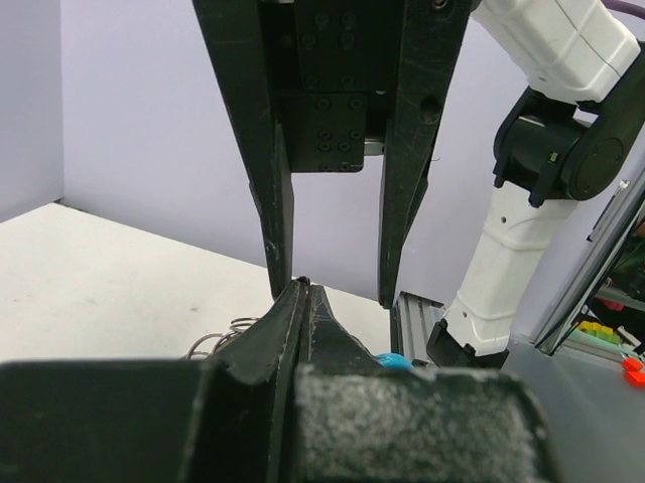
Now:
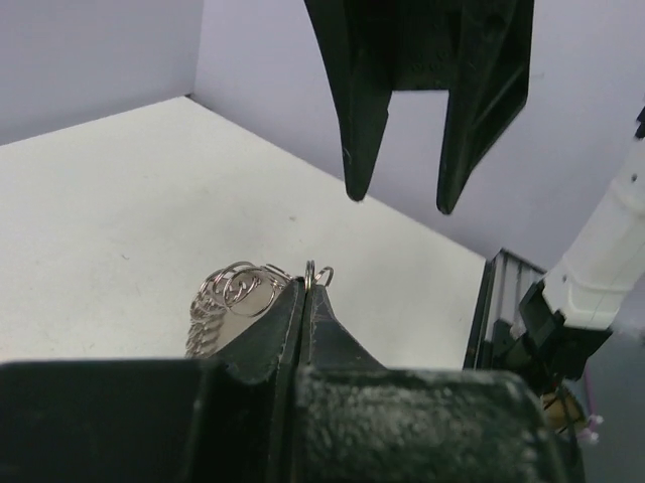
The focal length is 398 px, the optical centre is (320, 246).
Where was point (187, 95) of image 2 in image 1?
[57, 200]
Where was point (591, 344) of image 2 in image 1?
[495, 365]
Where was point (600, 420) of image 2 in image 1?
hidden
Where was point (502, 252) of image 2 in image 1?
[402, 294]
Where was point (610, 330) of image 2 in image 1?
[507, 350]
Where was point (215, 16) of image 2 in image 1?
[77, 120]
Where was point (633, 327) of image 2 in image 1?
[523, 335]
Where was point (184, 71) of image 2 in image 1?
[51, 177]
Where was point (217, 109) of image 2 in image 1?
[94, 209]
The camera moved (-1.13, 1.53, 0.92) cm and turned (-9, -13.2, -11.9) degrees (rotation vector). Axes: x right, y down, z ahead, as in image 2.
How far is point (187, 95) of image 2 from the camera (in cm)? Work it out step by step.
Same point in image 1: (57, 200)
Lens distortion: small
Without the rotation = (57, 200) rotated by (9, 13.2, 11.9) degrees = (185, 103)
Shift in y = 103 - 95 = 8 px, too small to triangulate
Depth by eye ≈ 87.6 cm
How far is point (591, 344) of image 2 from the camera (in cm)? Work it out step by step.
Same point in image 1: (495, 365)
Lens distortion: small
Without the rotation = (495, 365) rotated by (9, 13.2, 11.9) degrees = (581, 356)
Shift in y = 356 - 344 = 12 px
Pixels from centre = 356 - 246 = 110 px
Depth = (focal length · move down - pixels from centre · move ahead) / shift = (398 · 1.53 - 110 · 0.92) / 12 = (608.94 - 101.2) / 12 = 507.74 / 12 = 42.3 cm
